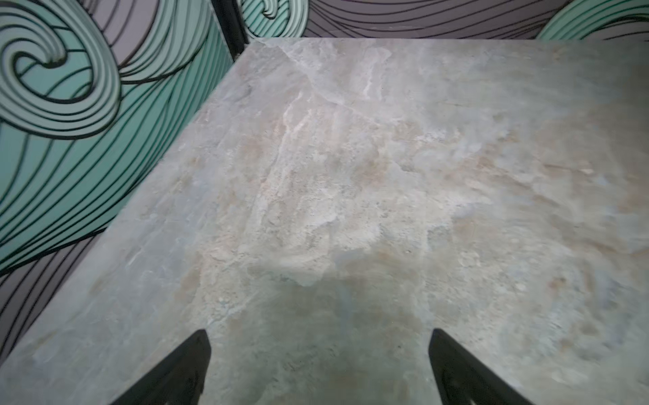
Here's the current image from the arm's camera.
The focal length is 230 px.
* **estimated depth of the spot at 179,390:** 0.073 metres
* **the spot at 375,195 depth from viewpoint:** 0.193 metres
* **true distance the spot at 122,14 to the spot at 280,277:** 0.309 metres
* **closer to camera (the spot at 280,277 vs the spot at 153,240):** The spot at 280,277
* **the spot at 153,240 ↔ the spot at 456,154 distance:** 0.275 metres
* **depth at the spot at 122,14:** 0.241 metres
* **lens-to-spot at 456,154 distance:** 0.208 metres
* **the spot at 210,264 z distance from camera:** 0.175 metres
